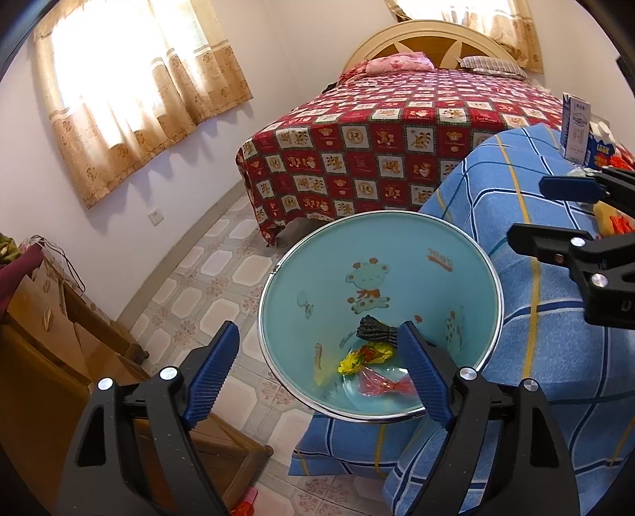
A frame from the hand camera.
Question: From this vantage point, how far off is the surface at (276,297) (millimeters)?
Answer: The depth is 250 millimeters.

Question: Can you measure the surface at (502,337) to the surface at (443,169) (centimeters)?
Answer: That's roughly 61.7 centimeters.

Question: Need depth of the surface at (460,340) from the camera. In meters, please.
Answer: Roughly 0.246 meters from the viewpoint.

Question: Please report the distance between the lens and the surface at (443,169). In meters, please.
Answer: About 0.620 meters.

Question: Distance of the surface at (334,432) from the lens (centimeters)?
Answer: Looks like 30.6 centimeters.

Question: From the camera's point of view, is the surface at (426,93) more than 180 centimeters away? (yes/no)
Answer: no

